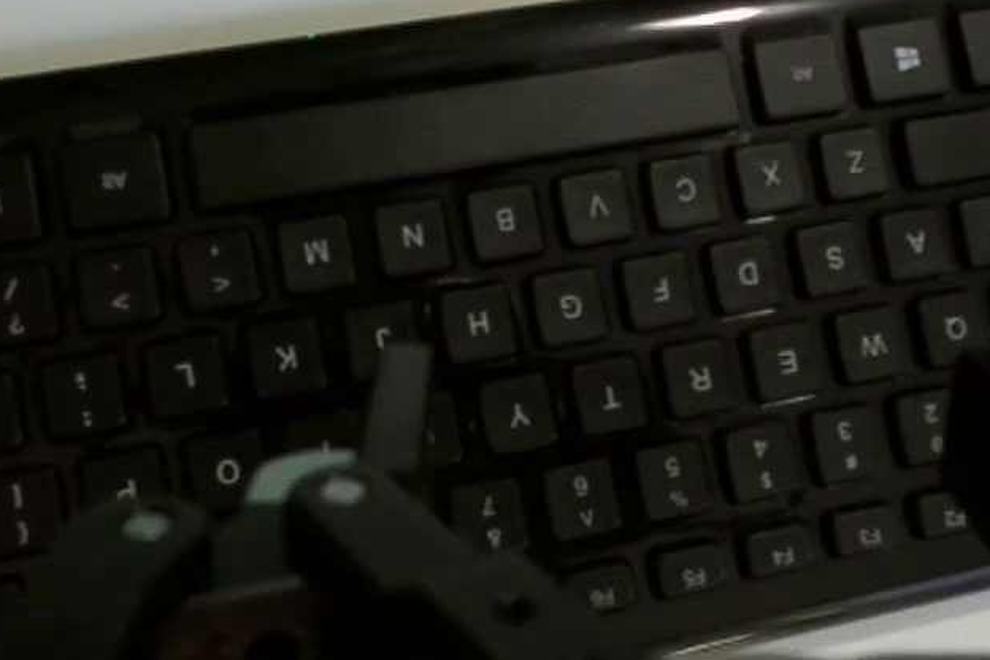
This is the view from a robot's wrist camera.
Prompt: What's the real length of the space bar, longest dimension? Report lengths in centimeters. Answer in a sentence.
Response: The span of the space bar along its longest direction is 11.1cm.

Prompt: How wide does the hand have to open to take the space bar? Report lengths in centimeters. Answer in a sentence.
Response: The breadth of the space bar is about 1.6cm.

Prompt: What's the z-distance of the space bar from the camera? Report lengths in centimeters. Answer in a sentence.
Response: Along the camera's viewing axis, the space bar is 23.5cm out.

